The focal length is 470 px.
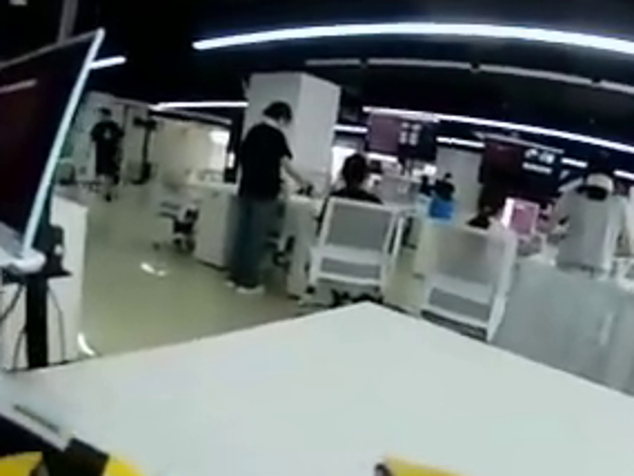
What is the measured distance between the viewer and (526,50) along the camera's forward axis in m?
4.209

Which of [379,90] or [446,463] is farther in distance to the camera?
[379,90]

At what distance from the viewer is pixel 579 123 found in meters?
5.168

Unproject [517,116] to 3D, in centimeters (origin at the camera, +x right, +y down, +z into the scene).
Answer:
(260.1, -151.2, 541.2)

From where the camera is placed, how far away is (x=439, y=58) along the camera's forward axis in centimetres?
493.1

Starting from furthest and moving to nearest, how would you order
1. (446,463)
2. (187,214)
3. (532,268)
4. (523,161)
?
(187,214) > (523,161) > (532,268) > (446,463)

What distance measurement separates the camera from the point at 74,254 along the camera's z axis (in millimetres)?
1768

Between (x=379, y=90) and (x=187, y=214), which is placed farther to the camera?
(x=379, y=90)

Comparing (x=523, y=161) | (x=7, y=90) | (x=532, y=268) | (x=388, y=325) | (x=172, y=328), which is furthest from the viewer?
(x=523, y=161)

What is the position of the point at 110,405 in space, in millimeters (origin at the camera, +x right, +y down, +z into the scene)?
(-212, 179, 432)

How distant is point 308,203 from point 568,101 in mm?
3759

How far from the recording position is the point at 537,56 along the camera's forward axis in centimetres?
428.1

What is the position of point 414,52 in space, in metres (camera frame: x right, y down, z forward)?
(1.209, -2.107, 5.016)

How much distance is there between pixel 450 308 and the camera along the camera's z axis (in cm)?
244.3

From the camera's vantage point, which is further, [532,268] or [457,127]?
[457,127]

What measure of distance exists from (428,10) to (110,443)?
428.9cm

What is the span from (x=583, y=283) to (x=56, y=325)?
6.334 ft

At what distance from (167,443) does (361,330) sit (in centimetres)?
52.2

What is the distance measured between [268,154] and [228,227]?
2.604 feet

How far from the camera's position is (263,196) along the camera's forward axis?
3660mm

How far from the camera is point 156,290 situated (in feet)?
10.847

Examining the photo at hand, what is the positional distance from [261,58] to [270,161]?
259.0 cm

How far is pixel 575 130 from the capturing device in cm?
519.6
